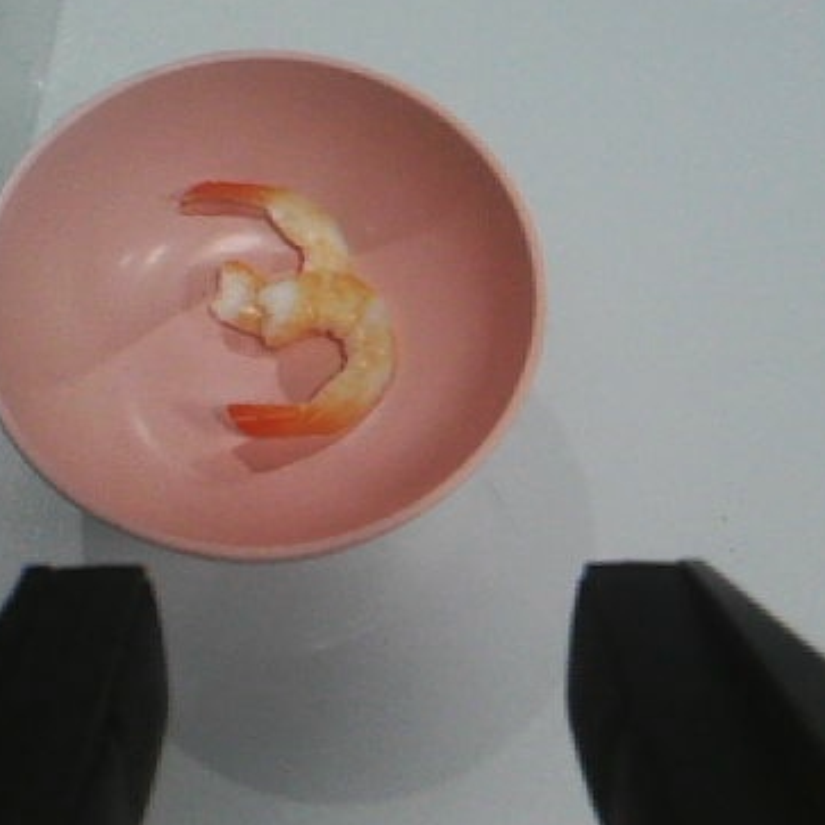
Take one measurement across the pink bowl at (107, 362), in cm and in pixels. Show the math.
True size ≈ 13.6 cm
Opposite edges: (66, 495), (446, 116)
Apparent size = sqrt((446 - 66)^2 + (495 - 116)^2) = 537 px
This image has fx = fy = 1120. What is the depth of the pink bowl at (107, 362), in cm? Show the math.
Depth = focal length * true size / apparent size = 1120 * 13.6 / 537 = 28.4 cm
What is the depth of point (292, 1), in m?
0.384
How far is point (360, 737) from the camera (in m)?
0.280
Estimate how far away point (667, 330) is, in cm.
33.5
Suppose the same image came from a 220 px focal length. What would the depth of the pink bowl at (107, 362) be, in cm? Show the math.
Depth = focal length * true size / apparent size = 220 * 13.6 / 537 = 5.6 cm
